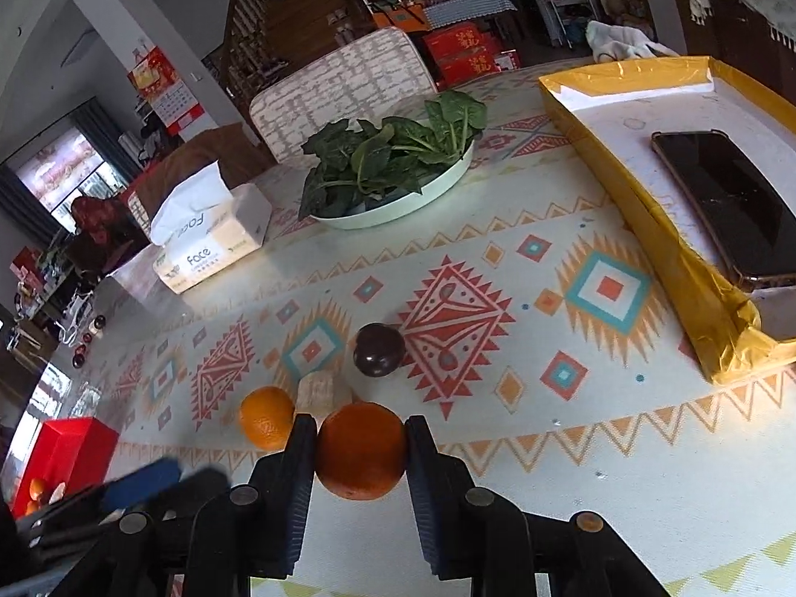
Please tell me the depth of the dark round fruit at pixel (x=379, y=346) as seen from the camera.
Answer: 18.8 cm
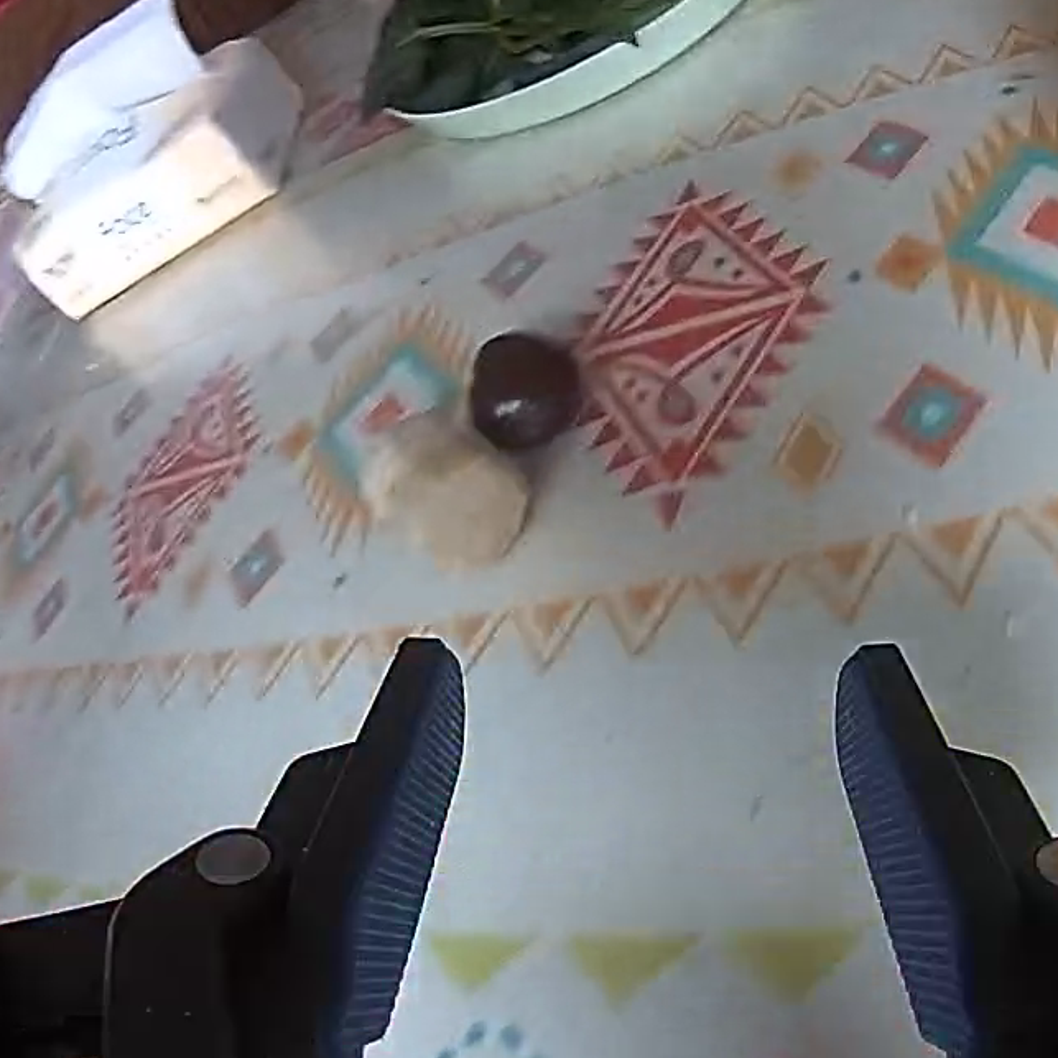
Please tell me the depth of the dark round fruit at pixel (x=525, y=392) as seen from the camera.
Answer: 22.8 cm
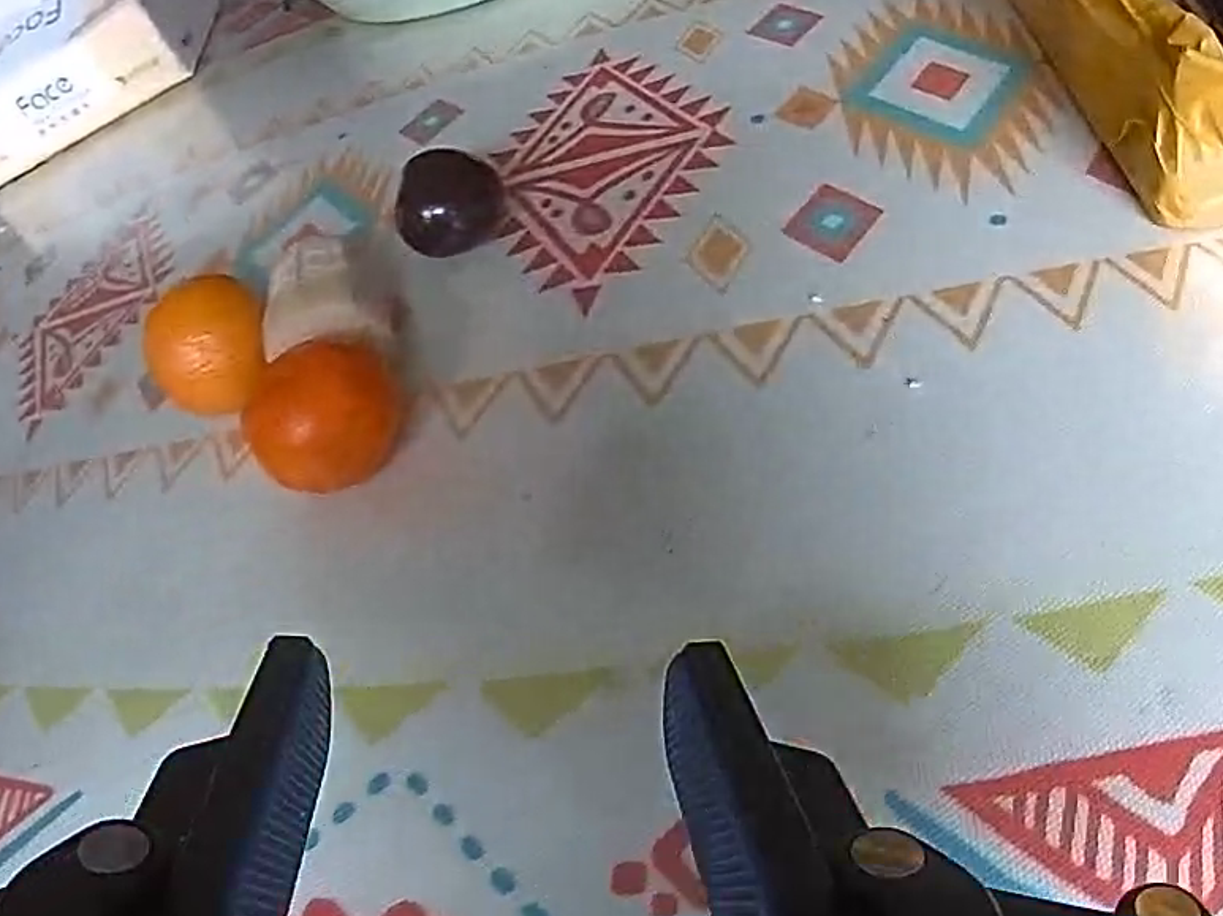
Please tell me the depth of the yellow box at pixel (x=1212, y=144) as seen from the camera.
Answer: 13.3 cm
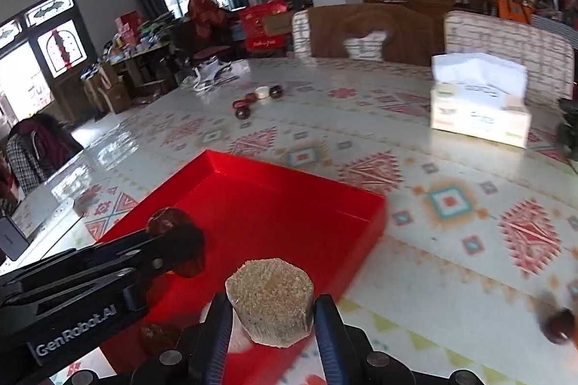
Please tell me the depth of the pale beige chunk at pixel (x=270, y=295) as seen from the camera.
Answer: 11.1 cm
